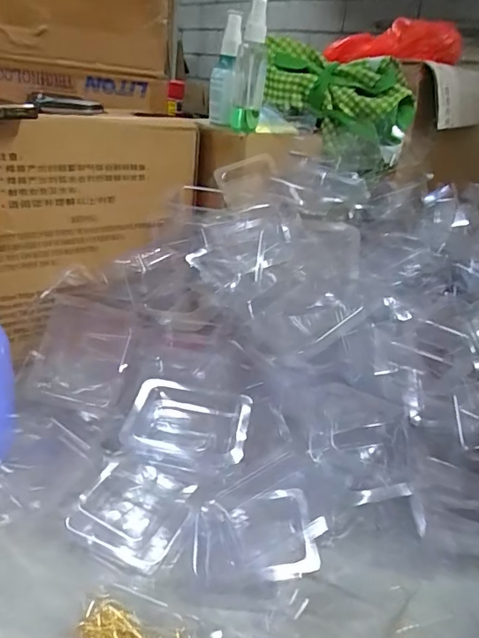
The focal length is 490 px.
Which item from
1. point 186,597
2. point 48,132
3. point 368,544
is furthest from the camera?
point 48,132

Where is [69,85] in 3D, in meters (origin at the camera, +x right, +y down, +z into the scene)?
(-0.245, -0.337, 0.713)

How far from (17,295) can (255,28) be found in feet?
1.282

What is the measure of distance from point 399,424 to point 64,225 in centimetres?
39.8

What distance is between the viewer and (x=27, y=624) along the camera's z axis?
0.316 meters

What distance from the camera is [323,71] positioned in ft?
2.098

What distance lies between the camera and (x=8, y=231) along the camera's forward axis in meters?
0.509

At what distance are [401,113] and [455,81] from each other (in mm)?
166

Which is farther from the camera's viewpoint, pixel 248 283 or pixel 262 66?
pixel 262 66

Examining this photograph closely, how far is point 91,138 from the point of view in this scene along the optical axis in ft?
1.775

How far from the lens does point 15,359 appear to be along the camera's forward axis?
55.3 centimetres

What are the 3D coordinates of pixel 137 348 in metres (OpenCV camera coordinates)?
(-0.108, 0.031, 0.523)

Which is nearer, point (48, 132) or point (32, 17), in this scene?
point (48, 132)

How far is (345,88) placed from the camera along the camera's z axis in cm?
63.2

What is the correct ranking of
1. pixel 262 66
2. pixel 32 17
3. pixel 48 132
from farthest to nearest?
1. pixel 32 17
2. pixel 262 66
3. pixel 48 132

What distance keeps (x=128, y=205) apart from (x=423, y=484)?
1.389 ft

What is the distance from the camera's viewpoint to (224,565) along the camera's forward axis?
360 millimetres

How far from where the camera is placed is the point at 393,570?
1.250ft

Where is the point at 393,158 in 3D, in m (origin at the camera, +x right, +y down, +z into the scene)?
(0.195, -0.203, 0.627)

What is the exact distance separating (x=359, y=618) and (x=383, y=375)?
196 mm

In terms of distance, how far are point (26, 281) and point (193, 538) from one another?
326 millimetres

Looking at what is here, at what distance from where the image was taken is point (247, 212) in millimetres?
537

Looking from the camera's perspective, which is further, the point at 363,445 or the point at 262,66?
the point at 262,66
